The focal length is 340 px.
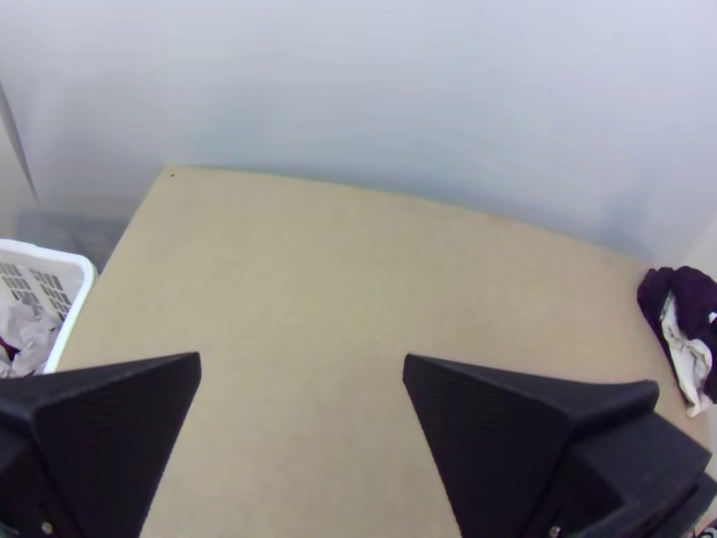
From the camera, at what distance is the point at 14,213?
547 millimetres

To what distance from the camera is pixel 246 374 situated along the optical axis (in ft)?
1.089

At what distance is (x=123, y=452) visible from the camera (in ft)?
0.175

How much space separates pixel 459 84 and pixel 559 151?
0.777ft

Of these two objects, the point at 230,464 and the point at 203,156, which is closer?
the point at 230,464

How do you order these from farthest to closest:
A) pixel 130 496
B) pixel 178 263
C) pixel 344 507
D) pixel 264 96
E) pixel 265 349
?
pixel 264 96
pixel 178 263
pixel 265 349
pixel 344 507
pixel 130 496

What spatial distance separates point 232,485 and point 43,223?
0.817 meters

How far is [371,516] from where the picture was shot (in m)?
0.267

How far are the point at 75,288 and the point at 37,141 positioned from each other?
1.173 ft

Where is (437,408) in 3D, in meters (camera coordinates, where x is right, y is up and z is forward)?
(0.024, -0.039, 0.090)

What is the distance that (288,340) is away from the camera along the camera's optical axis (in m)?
0.367

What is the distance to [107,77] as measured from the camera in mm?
371

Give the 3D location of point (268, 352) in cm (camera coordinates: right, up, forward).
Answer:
(-9.5, -9.0, 35.3)

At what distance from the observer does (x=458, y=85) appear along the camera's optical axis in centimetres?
44.4

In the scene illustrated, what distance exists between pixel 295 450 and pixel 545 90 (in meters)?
0.602

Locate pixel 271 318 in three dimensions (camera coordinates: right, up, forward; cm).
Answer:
(-9.8, -5.6, 37.9)

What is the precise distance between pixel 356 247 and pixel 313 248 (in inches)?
2.35

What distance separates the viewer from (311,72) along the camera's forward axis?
0.426 m

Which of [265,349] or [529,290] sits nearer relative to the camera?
[265,349]

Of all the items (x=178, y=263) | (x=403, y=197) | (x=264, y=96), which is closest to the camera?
(x=178, y=263)

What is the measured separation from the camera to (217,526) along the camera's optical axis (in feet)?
0.750

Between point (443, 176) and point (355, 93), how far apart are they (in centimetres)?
21.1

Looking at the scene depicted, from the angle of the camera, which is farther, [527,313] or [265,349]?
[527,313]
